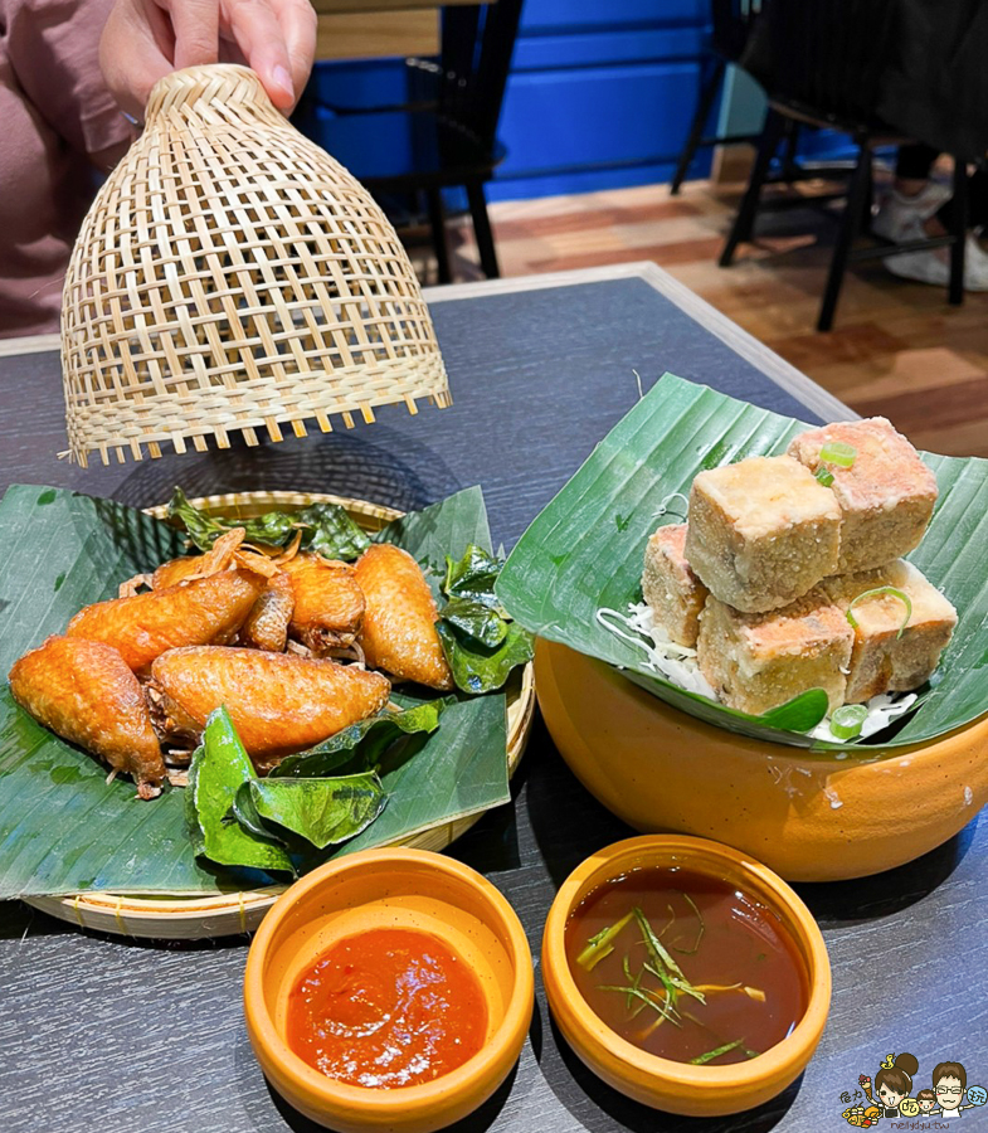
Teleop here, how wide is the fried tofu cube seen at <762, 533> so I can set the jaws?
Answer:
4.9 centimetres or so.
Estimate the orange dipping sauce bowl seen at <667, 1071>'s real width, not how big it looks in the image.
Answer:
It's about 8.8 centimetres across.
Tell me how far it is between the bamboo basket seen at <258, 900> and the fried tofu cube seen at <762, 533>.
Answer:
Straight line: 19.9 centimetres.
How far away does the fried tofu cube seen at <762, 533> sit from the point where this was shot?
Answer:
It's 46.9 centimetres away.
